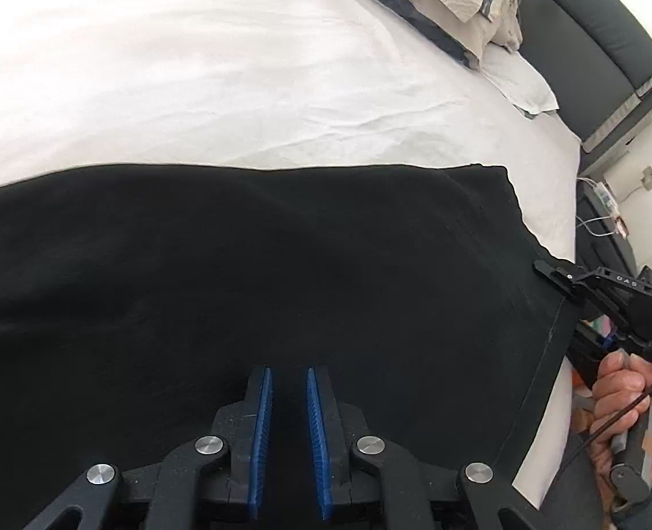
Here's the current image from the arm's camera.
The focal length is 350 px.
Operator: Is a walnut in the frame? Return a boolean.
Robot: false
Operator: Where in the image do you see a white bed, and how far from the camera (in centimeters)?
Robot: <161, 70>, 25 centimeters
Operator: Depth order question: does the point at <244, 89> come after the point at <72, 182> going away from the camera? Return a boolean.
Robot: true
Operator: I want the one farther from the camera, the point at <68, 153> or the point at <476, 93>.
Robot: the point at <476, 93>
